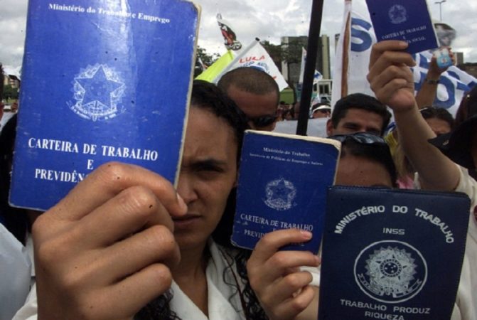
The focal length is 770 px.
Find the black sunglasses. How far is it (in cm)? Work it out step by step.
Pixel: (360, 138)
Edge pixels: (328, 136), (385, 141)
Span in pixels = √((385 − 328)² + (141 − 136)²) = 57 px
True span ≈ 14.0 cm
Distance = focal length × true span ÷ span in pixels = 770 × 14.0 ÷ 57 = 189.1 cm
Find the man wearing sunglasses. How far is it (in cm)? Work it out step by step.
Pixel: (253, 95)
Edge pixels: (232, 70), (274, 126)
Span in pixels = √((274 − 232)² + (126 − 70)²) = 70 px
True span ≈ 22.6 cm
Distance = focal length × true span ÷ span in pixels = 770 × 22.6 ÷ 70 = 248.6 cm
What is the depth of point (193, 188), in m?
1.377
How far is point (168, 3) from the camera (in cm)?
111.3
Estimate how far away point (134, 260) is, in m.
1.042
